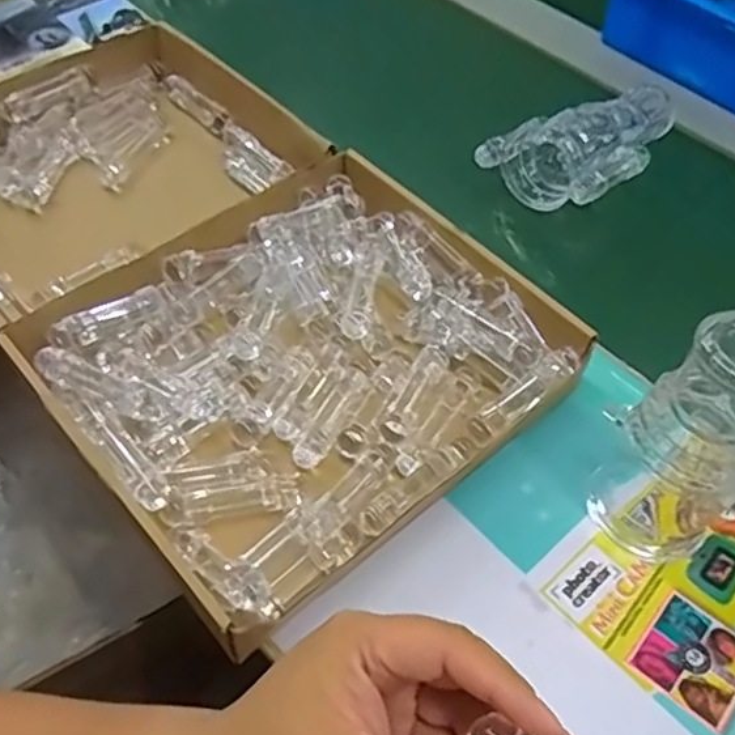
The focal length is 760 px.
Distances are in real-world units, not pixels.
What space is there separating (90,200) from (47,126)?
9.6 cm

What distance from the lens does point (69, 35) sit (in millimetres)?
832

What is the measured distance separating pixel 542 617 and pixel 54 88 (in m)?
0.620

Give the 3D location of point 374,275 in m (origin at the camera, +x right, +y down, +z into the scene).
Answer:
(0.006, -0.071, 0.591)

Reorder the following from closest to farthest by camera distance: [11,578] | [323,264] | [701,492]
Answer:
[701,492], [323,264], [11,578]

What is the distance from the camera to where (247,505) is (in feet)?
1.598

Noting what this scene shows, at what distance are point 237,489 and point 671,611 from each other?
283 mm

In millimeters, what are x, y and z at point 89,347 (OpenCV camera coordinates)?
(-195, -14, 535)

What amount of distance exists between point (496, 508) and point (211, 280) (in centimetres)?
26.8

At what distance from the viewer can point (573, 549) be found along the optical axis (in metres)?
0.488

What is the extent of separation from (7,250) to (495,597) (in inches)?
18.98

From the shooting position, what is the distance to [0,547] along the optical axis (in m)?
0.695

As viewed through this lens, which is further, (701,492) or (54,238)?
(54,238)

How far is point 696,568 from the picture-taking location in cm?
48.3

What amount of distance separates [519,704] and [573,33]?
85.9 cm

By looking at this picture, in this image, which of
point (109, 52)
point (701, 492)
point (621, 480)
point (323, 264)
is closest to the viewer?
point (701, 492)

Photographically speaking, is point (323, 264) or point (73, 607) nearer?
point (323, 264)

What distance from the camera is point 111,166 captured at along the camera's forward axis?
693mm

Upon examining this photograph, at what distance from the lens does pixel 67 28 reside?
0.835m

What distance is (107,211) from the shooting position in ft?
2.196

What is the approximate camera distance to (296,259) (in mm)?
585

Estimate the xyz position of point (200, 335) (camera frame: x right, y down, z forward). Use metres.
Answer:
(-0.125, -0.024, 0.571)
